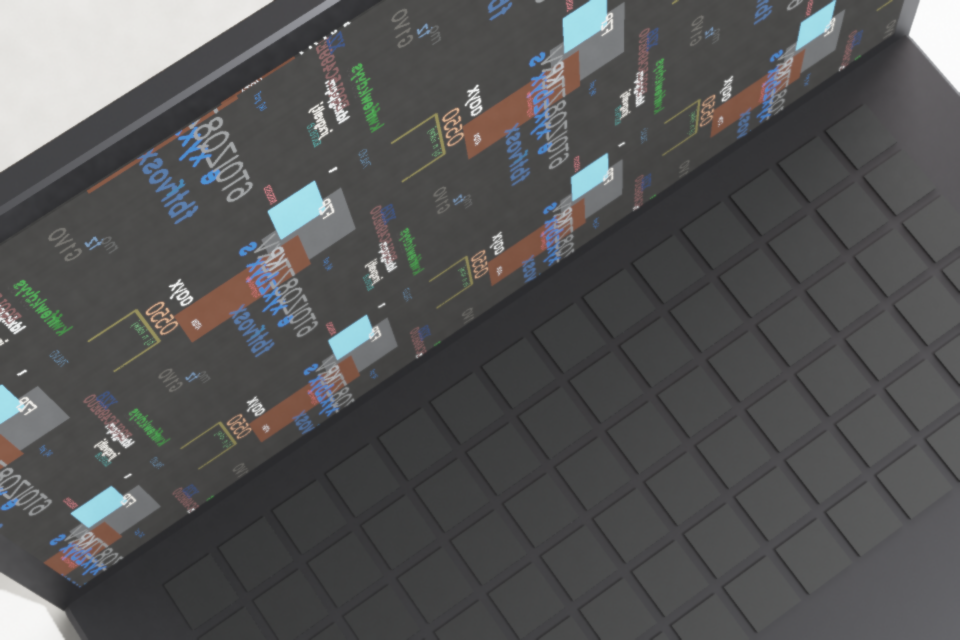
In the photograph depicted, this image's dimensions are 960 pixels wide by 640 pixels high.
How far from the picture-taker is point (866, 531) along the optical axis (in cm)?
46.7

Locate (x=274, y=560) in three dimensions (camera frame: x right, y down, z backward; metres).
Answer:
(-0.060, 0.071, -0.467)

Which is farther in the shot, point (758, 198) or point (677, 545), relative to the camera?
point (758, 198)

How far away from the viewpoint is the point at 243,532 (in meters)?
0.470

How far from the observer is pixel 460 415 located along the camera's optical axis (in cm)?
47.9

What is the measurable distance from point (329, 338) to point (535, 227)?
69mm

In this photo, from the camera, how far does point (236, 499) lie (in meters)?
0.474

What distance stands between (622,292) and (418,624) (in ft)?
0.387

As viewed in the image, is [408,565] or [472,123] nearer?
[472,123]

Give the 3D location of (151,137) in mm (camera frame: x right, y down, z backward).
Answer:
(-63, -35, -304)

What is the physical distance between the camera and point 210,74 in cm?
30.1

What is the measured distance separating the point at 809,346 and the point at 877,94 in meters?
0.088

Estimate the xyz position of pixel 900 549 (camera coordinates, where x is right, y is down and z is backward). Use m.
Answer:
(0.123, 0.067, -0.466)

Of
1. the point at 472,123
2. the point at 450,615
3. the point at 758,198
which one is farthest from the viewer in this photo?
the point at 758,198

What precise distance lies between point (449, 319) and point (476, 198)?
0.064 meters

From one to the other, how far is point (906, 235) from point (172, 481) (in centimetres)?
23.5

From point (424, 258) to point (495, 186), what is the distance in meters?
0.028

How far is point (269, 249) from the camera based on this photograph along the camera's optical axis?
36.7cm

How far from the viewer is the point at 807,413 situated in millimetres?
477

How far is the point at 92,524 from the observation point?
1.408 feet

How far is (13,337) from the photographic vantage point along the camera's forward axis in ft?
1.083

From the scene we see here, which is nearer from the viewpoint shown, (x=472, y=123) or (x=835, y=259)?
(x=472, y=123)

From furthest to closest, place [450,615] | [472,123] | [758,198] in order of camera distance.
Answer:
1. [758,198]
2. [450,615]
3. [472,123]
